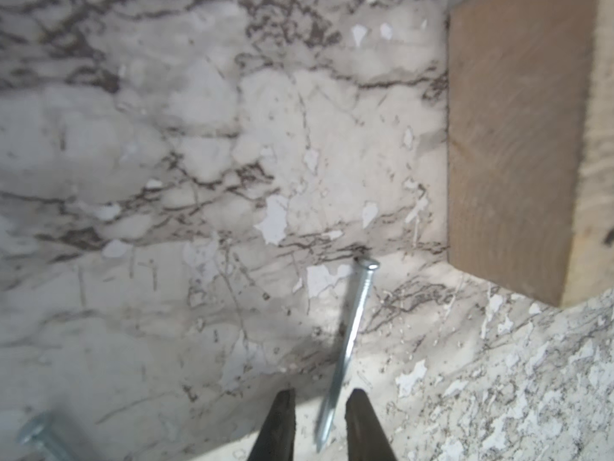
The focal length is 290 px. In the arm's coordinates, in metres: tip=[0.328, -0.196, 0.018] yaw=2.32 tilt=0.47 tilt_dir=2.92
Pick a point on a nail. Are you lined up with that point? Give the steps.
Nail: at (352, 329)
Where the gripper would land: (309, 391)
Error right in the image ≈ 0.014 m
Error up in the image ≈ 0.020 m
Image right, in the arm's axes = (cos(yaw), sin(yaw)) = (cos(2.32), sin(2.32)) = (-0.681, 0.732)
Image up, in the arm's axes = (-sin(yaw), cos(yaw)) = (-0.732, -0.681)
Move = error right × image right + error up × image up = 0.014 × (-0.681, 0.732) + 0.020 × (-0.732, -0.681) = (-0.024, -0.003) m
New position = tip + move = (0.328, -0.196) + (-0.024, -0.003) = (0.304, -0.199) m
Distance to move = √((-0.024)² + (-0.003)²) = 0.024 m
Lined up (within 0.02 m)? 0.024 ≥ 0.02, so no
